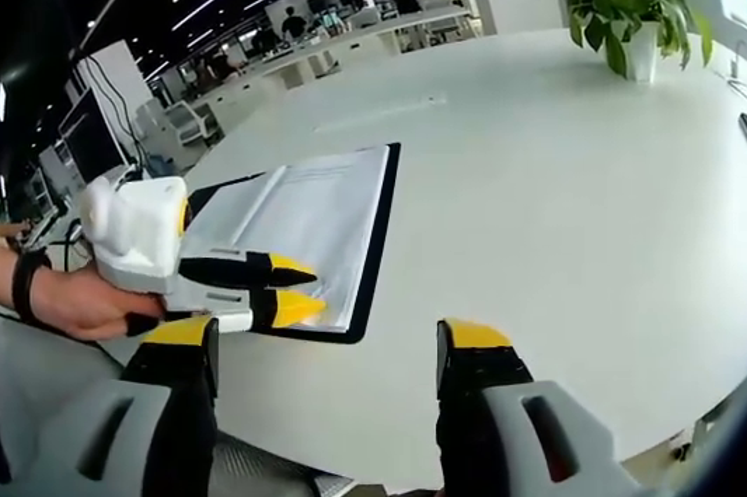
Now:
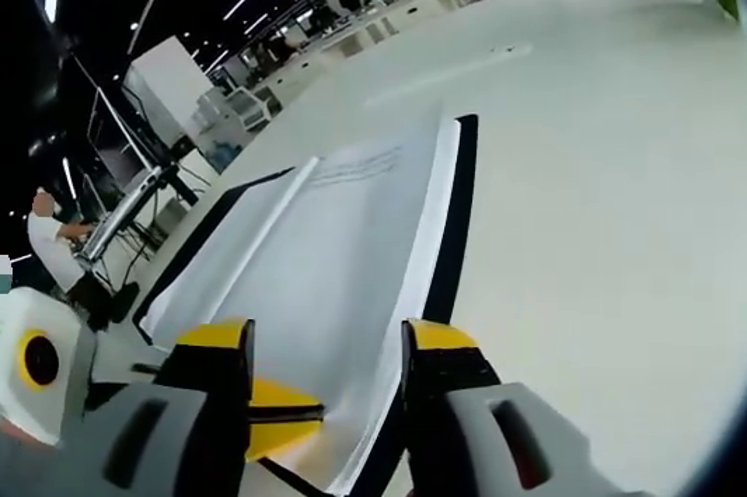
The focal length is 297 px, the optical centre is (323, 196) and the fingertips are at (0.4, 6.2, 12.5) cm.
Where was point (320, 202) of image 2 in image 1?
[296, 192]
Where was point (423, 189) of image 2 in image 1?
[372, 189]
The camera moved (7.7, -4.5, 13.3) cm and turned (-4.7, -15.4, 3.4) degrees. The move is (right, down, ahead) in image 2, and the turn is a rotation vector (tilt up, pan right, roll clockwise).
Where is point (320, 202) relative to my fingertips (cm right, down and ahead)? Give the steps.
Same point in image 1: (296, 192)
Lens distortion: small
With the camera's turn undone = (296, 192) rotated by (4.7, 15.4, -3.4) degrees = (376, 166)
Shift in x = 376 - 320 = 56 px
Pixels from centre = 376 - 323 = 53 px
Depth = (focal length * move right - pixels from centre * move ahead) / shift = (297 * 7.7 - 53 * 13.3) / 56 = (2286.9 - 704.9) / 56 = 1582 / 56 = 28.2 cm
Right of the camera = (x - centre x) * depth / focal length = (320 - 323) * 28.2 / 297 = -0.3 cm
Down from the camera = (y - centre y) * depth / focal length = (202 - 196) * 28.2 / 297 = 0.6 cm
From the fingertips = (right, down, depth) - fingertips = (-0.3, 0.6, 28.2) - (0.4, 6.2, 12.5) = (-0.7, -5.6, 15.7) cm
Between the fingers? no
